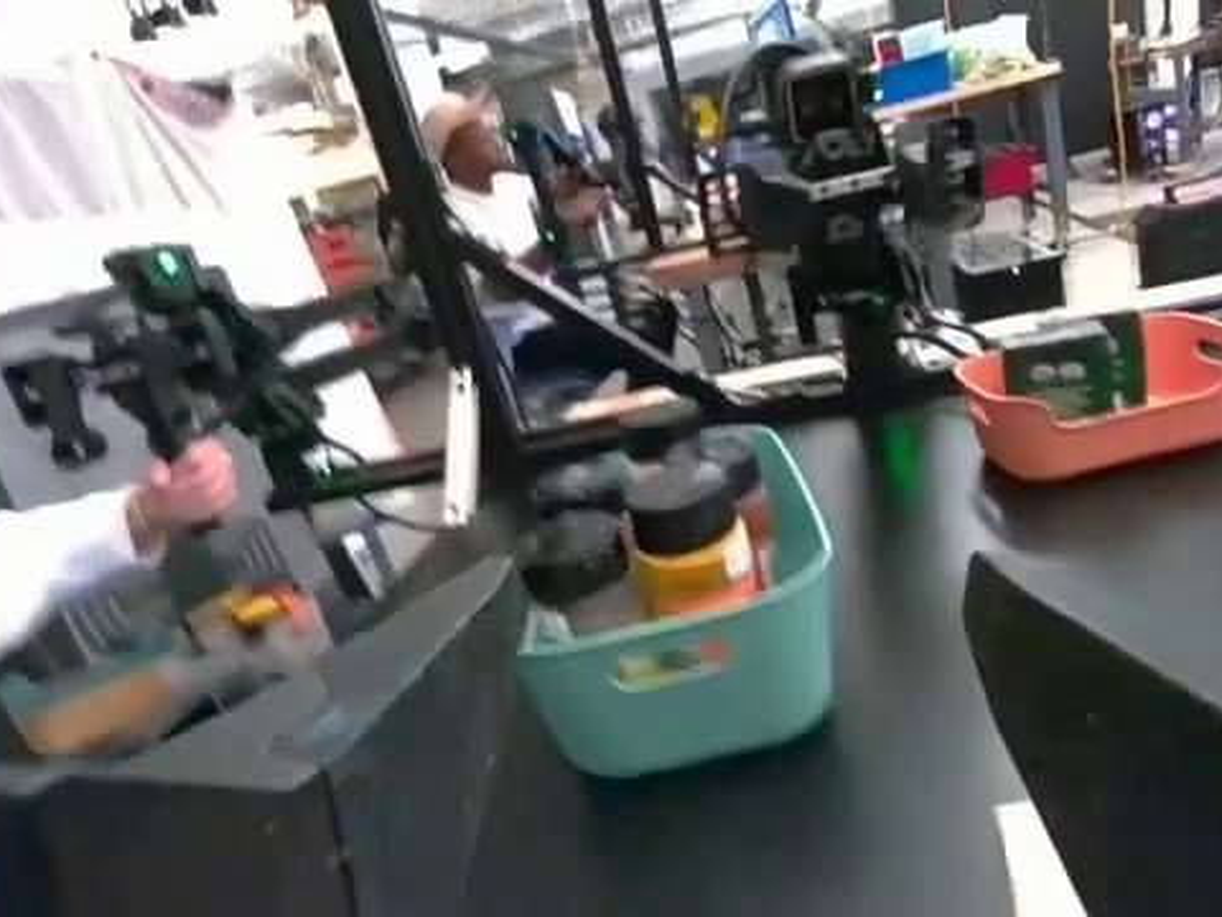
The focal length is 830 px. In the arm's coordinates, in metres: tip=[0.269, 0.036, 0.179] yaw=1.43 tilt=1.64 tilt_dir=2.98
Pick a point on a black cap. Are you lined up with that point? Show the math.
Black cap: at (678, 500)
Where the gripper would land if lowered straight down: below the image
Error right in the image ≈ -0.018 m
Error up in the image ≈ 0.228 m
Image right, in the arm's axes = (cos(yaw), sin(yaw)) = (cos(1.43), sin(1.43)) = (0.140, 0.990)
Image up, in the arm's axes = (-sin(yaw), cos(yaw)) = (-0.990, 0.140)
Move = error right × image right + error up × image up = -0.018 × (0.140, 0.990) + 0.228 × (-0.990, 0.140) = (-0.228, 0.014) m
Goal = tip + move = (0.269, 0.036) + (-0.228, 0.014) = (0.041, 0.050) m
Length of the move = √((-0.228)² + 0.014²) = 0.228 m
Lined up (within 0.02 m)? 0.228 ≥ 0.02, so no
